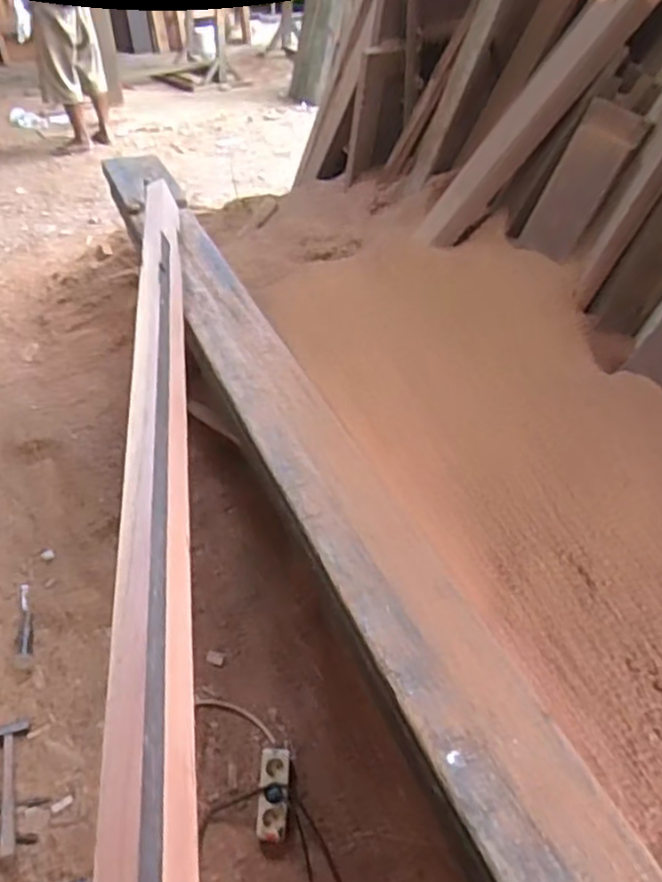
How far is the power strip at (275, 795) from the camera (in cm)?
134.1
